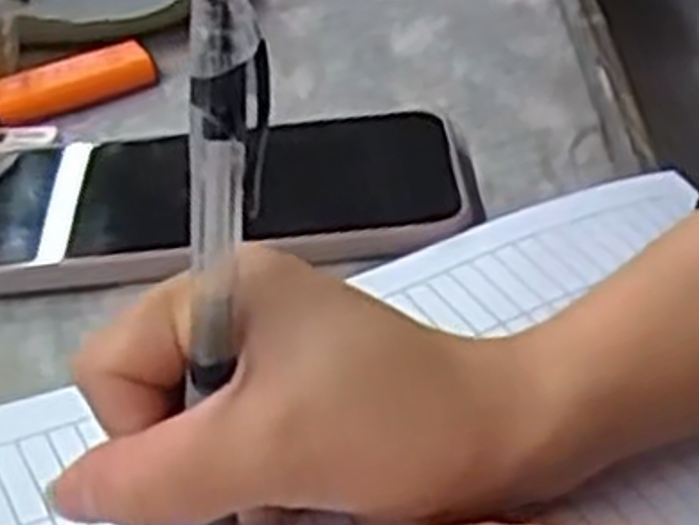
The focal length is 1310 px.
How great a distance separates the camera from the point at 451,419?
0.908 ft

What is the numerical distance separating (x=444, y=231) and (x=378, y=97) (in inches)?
4.16

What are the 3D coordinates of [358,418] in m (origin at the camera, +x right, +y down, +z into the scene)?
(0.002, 0.032, 0.272)

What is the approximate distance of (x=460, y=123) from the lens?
1.566ft

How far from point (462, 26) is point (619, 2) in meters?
0.614

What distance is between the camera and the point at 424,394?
277mm

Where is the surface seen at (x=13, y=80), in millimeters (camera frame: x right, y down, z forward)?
(-130, -71, 514)

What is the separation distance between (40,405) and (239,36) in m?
0.149

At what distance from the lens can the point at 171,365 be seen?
0.282m

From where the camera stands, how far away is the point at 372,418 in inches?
10.72

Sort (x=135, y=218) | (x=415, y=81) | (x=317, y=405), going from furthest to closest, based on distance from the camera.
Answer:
(x=415, y=81), (x=135, y=218), (x=317, y=405)

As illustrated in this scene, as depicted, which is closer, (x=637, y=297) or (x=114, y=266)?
(x=637, y=297)

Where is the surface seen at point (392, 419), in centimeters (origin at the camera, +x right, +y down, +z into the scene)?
(0.9, 3.3, 27.3)

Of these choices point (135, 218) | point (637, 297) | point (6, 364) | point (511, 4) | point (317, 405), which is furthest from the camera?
point (511, 4)

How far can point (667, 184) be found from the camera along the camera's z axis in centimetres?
43.3

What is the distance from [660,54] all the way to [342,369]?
92.8 centimetres

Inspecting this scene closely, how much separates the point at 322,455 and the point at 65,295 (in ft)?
0.552

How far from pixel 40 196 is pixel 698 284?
236 mm

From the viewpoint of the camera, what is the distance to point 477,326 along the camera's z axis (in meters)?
0.378

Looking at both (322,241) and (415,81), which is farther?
(415,81)

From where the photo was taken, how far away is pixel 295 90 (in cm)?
51.1

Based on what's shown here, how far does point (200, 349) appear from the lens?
274mm

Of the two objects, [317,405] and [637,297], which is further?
[637,297]
